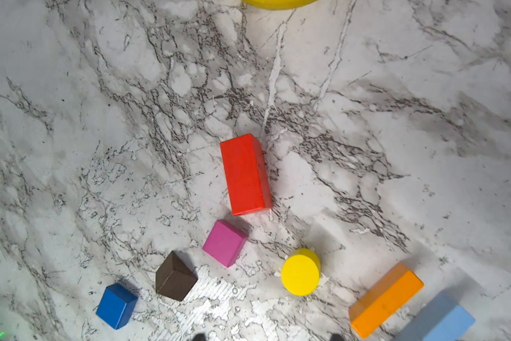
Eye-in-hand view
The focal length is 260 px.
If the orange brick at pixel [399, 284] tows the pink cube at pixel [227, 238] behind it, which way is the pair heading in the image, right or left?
right
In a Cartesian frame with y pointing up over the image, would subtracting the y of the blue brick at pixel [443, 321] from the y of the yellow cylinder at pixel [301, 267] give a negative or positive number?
positive
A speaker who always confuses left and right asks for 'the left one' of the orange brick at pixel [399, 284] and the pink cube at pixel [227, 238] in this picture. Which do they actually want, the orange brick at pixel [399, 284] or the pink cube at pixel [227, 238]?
the orange brick
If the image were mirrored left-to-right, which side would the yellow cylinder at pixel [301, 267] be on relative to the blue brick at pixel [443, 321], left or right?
right
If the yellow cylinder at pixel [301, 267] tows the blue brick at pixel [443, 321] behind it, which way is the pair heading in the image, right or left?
left
